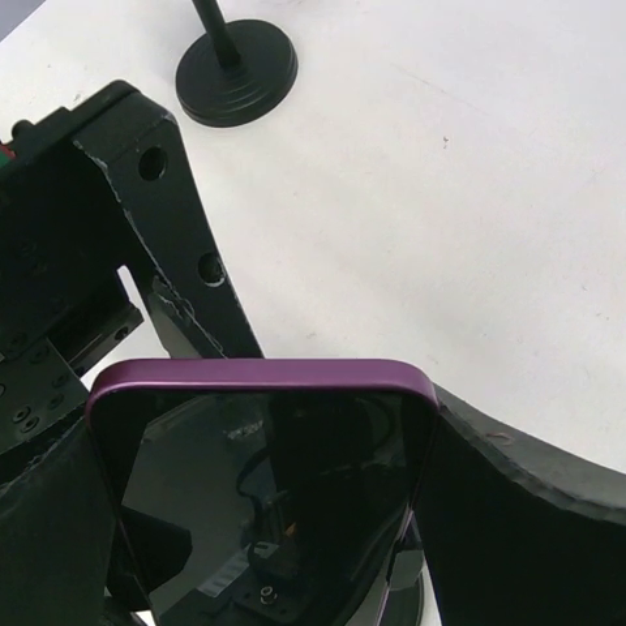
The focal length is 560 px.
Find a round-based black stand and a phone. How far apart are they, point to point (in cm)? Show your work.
Round-based black stand: pixel (236, 68), depth ~ 49.6 cm
Phone: pixel (264, 450), depth ~ 11.1 cm
Offset across the image ~ 24.3 cm
Depth offset = 49.6 - 11.1 = 38.5 cm
Distance = sqrt(offset across the image**2 + depth offset**2) = sqrt(24.3**2 + 38.5**2) = 45.5 cm
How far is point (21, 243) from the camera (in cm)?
12.6
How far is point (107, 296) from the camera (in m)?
0.175
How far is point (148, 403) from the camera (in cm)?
10.5
